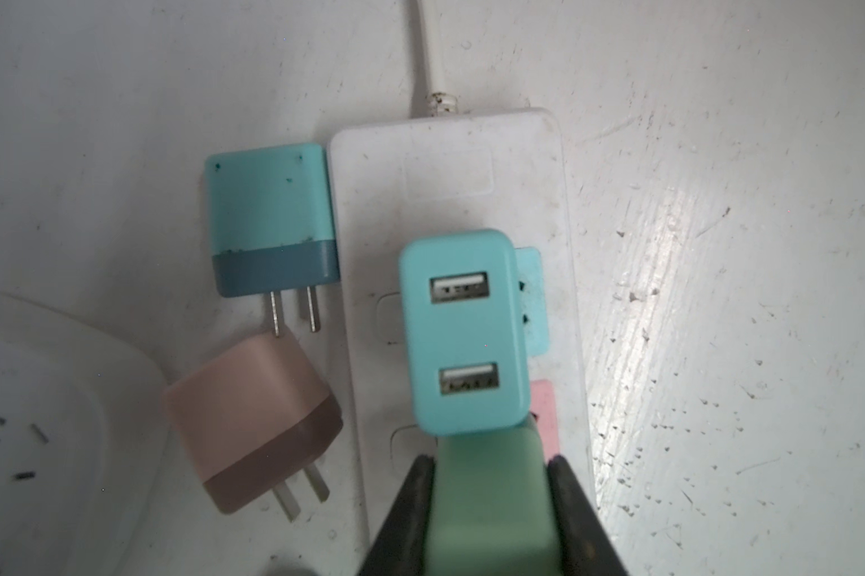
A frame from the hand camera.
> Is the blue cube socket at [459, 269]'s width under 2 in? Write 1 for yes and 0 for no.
1
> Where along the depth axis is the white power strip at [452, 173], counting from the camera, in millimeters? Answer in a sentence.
The camera is separated from the white power strip at [452, 173] by 125 mm.
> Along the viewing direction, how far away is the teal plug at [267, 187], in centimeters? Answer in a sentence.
The range from the camera to the teal plug at [267, 187] is 12.6 cm.
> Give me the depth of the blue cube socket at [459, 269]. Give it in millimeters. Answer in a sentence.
The range from the camera to the blue cube socket at [459, 269] is 80 mm.
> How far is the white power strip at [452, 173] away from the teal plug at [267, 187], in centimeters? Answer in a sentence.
The teal plug at [267, 187] lies at a distance from the white power strip at [452, 173] of about 6.1 cm.
